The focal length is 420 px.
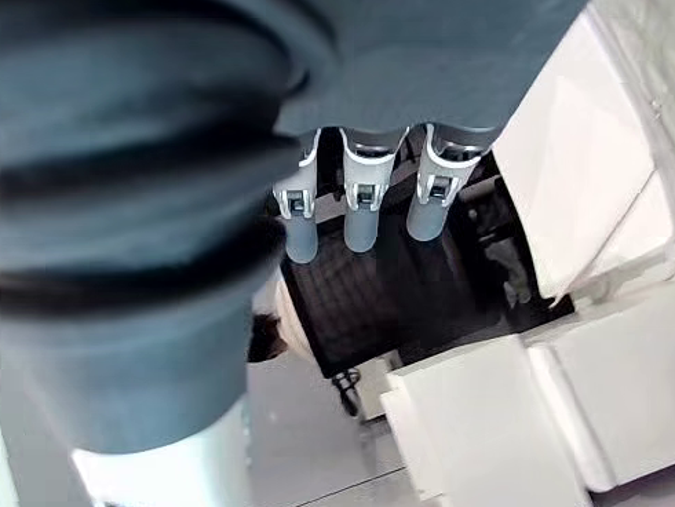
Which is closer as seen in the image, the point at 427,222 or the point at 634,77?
the point at 427,222

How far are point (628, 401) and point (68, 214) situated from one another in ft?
1.646

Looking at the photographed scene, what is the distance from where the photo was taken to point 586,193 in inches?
22.45

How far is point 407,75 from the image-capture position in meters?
0.074

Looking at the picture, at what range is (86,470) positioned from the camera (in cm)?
6.3

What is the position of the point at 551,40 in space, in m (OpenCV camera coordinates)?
(0.036, -0.035, 0.072)

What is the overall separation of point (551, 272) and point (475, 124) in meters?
0.683

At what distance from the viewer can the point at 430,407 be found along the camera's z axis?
433 mm

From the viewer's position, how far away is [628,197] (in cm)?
49.3

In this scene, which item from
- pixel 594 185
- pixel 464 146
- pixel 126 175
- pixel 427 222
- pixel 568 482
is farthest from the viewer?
pixel 594 185

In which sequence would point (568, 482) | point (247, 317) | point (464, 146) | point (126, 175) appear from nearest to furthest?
point (126, 175) < point (247, 317) < point (464, 146) < point (568, 482)

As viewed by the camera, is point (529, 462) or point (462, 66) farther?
point (529, 462)

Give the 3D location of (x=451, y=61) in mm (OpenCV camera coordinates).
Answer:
(20, -33, 74)

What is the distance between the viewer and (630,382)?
40.8 cm

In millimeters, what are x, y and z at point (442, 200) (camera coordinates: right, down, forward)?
(41, -20, 162)

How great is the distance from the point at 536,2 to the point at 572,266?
0.658 m

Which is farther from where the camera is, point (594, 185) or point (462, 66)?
point (594, 185)

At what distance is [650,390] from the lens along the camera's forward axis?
1.330ft

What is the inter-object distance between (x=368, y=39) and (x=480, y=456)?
0.451 meters

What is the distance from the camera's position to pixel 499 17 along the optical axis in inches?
2.65

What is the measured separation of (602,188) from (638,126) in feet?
0.310

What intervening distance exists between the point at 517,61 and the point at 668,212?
0.489 m

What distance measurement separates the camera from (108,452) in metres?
0.061
